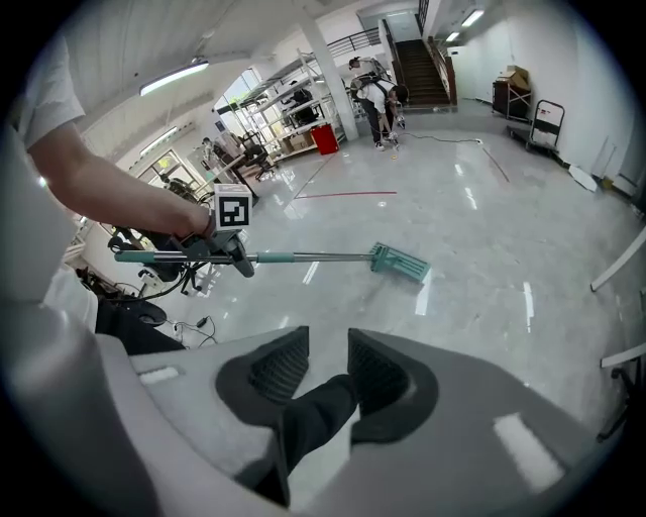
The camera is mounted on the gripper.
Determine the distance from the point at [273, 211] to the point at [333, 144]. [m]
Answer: Estimated: 1.60 m.
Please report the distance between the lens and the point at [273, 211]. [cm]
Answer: The camera is 174 cm from the point at [273, 211].
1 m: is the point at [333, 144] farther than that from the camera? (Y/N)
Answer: Y.
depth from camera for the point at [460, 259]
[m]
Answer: Close to 0.68 m.
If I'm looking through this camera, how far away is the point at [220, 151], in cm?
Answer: 382 cm from the camera.
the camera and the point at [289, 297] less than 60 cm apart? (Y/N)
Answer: N.
